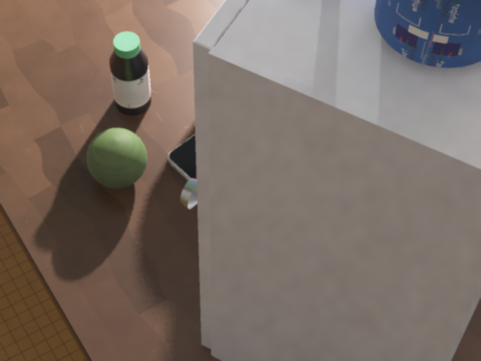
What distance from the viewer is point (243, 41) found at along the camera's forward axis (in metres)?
0.67

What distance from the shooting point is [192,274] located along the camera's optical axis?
1.10m

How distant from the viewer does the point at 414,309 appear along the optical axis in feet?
2.54

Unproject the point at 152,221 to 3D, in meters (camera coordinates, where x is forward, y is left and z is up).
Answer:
(1.142, 0.100, -0.047)

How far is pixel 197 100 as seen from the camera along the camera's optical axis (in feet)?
2.35

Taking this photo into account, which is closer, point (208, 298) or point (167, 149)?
point (208, 298)

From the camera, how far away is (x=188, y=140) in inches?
47.19

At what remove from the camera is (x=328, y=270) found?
0.79 m

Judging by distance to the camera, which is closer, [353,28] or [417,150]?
[417,150]

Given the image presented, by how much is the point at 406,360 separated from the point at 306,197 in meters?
0.20

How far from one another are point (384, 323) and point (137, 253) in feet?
1.26

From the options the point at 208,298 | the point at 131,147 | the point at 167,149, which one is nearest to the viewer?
the point at 208,298

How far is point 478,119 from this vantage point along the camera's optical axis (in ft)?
2.08

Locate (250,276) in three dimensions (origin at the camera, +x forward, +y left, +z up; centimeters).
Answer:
(87.0, -0.9, -8.4)

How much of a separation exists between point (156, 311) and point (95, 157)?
0.19 meters

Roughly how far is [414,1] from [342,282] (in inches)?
10.54

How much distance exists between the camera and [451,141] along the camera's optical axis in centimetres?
62.3

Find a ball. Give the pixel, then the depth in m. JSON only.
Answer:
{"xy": [116, 158], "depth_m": 1.115}
